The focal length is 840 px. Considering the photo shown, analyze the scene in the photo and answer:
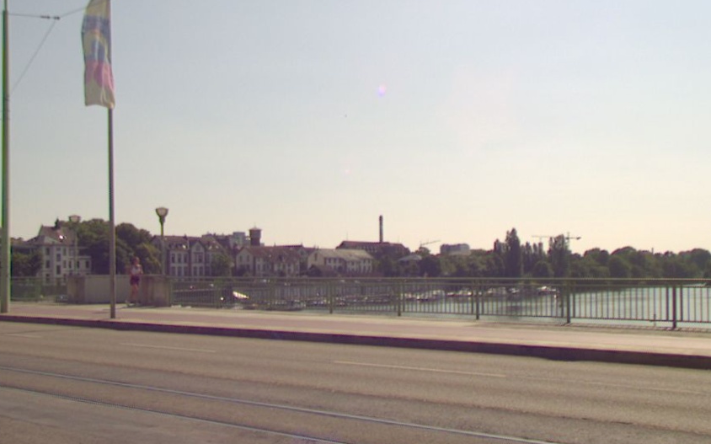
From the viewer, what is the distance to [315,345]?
18191 mm

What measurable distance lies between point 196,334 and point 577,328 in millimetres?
9019

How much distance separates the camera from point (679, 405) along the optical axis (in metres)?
9.37

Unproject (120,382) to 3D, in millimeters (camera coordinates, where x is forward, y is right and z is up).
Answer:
(10423, -2980, -1971)

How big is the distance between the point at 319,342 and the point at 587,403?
31.1ft

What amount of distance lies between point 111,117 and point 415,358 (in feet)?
43.6

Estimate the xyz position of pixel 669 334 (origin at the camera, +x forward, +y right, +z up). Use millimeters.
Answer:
(17619, 6397, -2240)

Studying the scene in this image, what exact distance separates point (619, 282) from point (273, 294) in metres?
10.8

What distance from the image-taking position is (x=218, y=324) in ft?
72.6

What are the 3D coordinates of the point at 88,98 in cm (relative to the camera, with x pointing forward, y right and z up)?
(2290, -741, 332)

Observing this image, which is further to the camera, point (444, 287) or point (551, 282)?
point (444, 287)

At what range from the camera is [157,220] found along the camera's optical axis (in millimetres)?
29469

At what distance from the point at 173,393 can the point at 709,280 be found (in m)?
13.2

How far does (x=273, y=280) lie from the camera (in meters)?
26.2

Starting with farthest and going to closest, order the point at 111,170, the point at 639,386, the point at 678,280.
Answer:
the point at 111,170 > the point at 678,280 > the point at 639,386

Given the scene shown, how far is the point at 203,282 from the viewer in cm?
2817

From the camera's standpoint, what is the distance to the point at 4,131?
27.7 meters

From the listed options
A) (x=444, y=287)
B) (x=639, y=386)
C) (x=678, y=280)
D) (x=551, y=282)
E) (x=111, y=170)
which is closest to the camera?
(x=639, y=386)

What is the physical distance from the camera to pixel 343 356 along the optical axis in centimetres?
1497

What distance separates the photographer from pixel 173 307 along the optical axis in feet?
95.7

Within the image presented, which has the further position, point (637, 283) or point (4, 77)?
point (4, 77)

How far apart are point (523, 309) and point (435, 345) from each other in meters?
5.44

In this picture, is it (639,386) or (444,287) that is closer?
(639,386)
